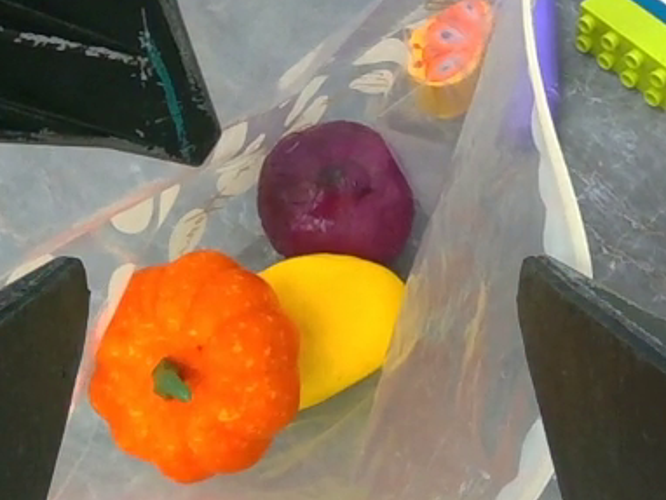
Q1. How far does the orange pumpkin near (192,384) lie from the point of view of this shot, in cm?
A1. That's 26.1 centimetres.

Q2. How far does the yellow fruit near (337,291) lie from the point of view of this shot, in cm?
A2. That's 31.2 centimetres.

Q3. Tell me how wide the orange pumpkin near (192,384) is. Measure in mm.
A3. Maybe 74 millimetres.

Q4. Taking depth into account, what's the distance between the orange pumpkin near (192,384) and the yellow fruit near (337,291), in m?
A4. 0.077 metres

